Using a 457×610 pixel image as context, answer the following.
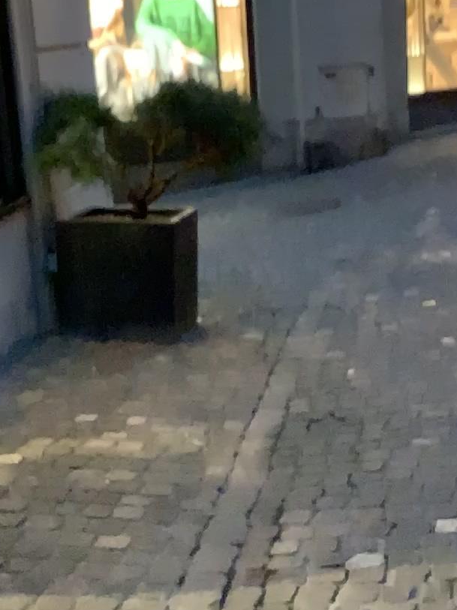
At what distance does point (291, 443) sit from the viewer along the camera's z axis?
4.20m

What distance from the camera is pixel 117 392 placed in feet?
16.0

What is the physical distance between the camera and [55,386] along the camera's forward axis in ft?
16.2

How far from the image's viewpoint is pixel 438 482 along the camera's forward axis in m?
3.67

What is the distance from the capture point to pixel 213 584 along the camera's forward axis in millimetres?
3153
